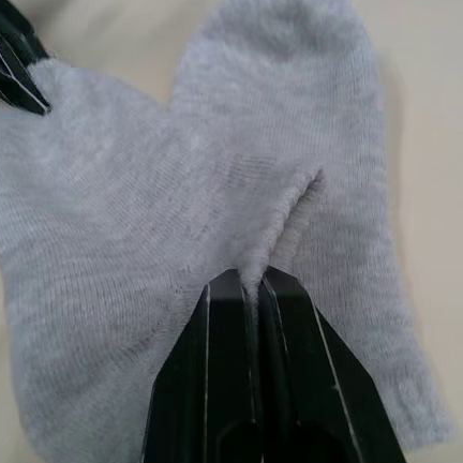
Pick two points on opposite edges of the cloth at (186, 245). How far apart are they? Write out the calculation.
Real size ≈ 10.3 cm
Edge pixels: (3, 283), (386, 205)
Apparent size = sqrt((386 - 3)^2 + (283 - 205)^2) = 391 px
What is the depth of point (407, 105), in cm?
13.6
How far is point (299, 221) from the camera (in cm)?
10.7
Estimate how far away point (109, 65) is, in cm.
19.0
